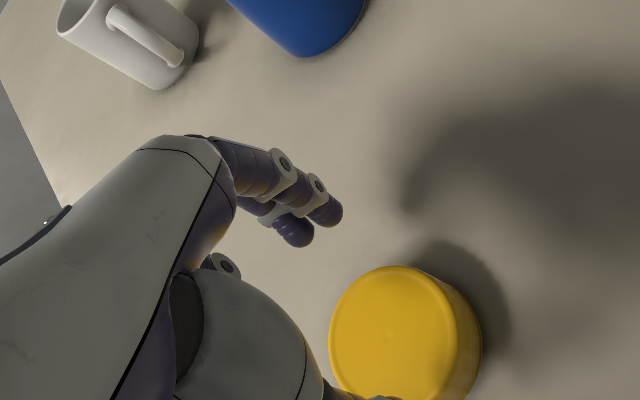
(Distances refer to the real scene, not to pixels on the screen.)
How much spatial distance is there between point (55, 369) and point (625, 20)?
0.844ft

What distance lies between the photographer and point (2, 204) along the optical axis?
69.82 inches

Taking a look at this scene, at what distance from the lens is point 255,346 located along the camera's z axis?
0.099 metres

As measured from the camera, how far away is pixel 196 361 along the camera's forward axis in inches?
3.67

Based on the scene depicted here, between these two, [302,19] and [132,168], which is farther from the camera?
[302,19]

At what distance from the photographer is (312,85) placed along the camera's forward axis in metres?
0.337

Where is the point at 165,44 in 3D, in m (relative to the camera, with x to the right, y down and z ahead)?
(-0.124, -0.125, 0.390)

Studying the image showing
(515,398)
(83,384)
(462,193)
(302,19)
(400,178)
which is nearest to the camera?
(83,384)

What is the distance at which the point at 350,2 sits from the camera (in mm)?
318

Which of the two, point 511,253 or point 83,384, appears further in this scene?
point 511,253

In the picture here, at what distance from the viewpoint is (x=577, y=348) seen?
0.188 metres

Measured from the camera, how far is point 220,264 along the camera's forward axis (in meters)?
0.184

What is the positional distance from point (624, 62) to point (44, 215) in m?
2.059

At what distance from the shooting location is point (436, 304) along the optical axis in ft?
0.661

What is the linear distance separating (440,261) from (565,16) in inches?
5.38

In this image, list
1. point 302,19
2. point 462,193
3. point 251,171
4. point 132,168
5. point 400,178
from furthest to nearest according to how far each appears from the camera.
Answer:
point 302,19
point 400,178
point 462,193
point 251,171
point 132,168

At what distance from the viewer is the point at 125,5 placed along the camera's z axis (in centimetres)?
39.3

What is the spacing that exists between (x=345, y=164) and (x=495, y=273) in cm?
11.3

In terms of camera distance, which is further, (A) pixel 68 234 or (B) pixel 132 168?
(B) pixel 132 168

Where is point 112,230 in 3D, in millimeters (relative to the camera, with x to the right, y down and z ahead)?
(-40, 6, 94)

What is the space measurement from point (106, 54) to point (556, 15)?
1.140 ft

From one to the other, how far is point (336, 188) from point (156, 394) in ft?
0.713

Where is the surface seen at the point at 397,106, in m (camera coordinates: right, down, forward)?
(0.046, -0.055, 0.285)
